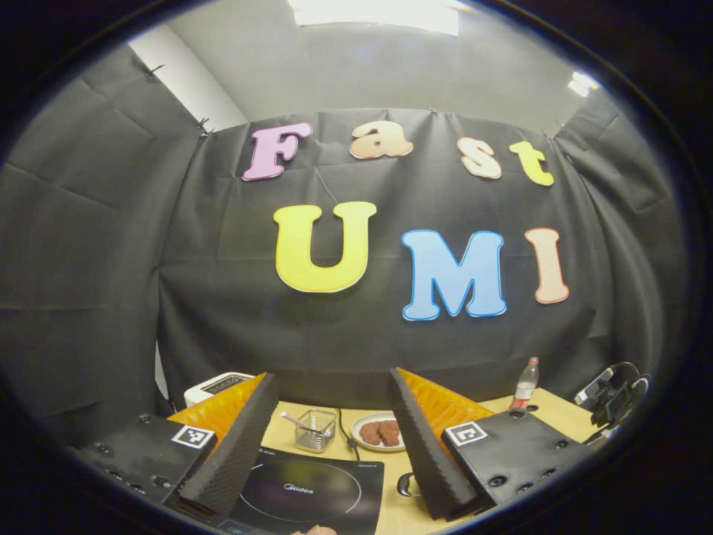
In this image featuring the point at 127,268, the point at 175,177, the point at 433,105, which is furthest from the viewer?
the point at 433,105

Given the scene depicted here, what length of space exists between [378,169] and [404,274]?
0.495 metres

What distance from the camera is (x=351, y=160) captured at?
0.908 meters

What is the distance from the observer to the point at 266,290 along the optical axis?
751 mm

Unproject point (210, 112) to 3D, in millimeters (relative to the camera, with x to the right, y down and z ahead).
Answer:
(-1385, -1799, 1550)

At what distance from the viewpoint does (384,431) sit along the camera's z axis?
0.503 meters

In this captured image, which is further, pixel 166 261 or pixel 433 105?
pixel 433 105

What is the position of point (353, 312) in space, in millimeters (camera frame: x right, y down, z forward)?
(-9, 160, 733)

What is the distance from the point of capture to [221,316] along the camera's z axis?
73.1cm

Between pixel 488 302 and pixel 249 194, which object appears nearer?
pixel 488 302

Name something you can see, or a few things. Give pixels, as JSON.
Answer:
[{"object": "small wire basket", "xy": [316, 429]}, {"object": "induction cooktop", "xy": [312, 490]}, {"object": "water bottle", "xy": [526, 384]}]

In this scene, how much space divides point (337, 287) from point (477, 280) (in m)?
0.471

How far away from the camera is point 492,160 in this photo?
0.883 metres

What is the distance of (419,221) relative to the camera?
803mm

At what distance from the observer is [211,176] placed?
0.927 metres

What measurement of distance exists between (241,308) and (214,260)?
242 millimetres

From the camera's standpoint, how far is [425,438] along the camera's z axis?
0.222 feet

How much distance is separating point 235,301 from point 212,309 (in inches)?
4.20
